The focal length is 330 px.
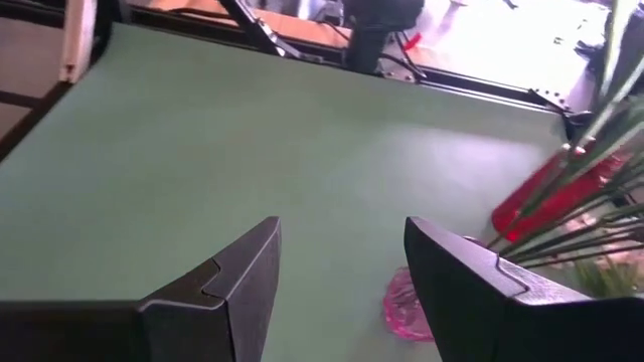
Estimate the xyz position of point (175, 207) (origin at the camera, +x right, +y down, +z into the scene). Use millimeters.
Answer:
(-136, 28, 308)

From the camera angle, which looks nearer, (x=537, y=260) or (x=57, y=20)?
(x=537, y=260)

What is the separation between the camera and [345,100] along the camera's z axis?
0.47 m

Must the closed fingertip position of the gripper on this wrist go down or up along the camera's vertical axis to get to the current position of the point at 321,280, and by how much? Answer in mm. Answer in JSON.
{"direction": "down", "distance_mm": 74}

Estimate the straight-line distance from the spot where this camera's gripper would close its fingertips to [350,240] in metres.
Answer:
0.22

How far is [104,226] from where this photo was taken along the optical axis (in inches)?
11.11

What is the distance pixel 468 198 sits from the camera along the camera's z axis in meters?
0.40

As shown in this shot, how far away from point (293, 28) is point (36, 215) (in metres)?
0.43

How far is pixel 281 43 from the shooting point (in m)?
0.48

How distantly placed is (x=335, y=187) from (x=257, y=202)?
89mm

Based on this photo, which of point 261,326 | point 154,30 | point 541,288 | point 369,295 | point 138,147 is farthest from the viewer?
point 154,30

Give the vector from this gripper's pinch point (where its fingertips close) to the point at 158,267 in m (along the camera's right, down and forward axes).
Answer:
(-0.144, 0.057, 0.161)

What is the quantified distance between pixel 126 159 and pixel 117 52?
194mm

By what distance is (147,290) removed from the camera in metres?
0.26

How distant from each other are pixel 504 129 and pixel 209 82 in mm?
444

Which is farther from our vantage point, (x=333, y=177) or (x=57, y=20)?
(x=57, y=20)

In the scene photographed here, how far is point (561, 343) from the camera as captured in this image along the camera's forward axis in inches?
1.84

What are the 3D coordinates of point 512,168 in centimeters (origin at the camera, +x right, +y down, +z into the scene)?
(27.0, -1.3, 45.0)

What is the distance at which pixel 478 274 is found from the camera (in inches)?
2.62

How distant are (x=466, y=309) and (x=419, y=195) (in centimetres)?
32.4

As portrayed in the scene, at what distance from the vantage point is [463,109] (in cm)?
51.6

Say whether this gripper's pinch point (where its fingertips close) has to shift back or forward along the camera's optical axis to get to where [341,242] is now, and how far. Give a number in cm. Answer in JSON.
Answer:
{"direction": "forward", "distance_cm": 21.3}

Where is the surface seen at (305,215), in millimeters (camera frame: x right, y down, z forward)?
(-13, 38, 333)

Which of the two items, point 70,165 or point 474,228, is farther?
point 474,228

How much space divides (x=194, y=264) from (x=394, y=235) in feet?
0.65

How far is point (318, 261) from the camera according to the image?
0.30m

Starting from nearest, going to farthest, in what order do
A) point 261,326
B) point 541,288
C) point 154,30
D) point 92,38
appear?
1. point 541,288
2. point 261,326
3. point 92,38
4. point 154,30
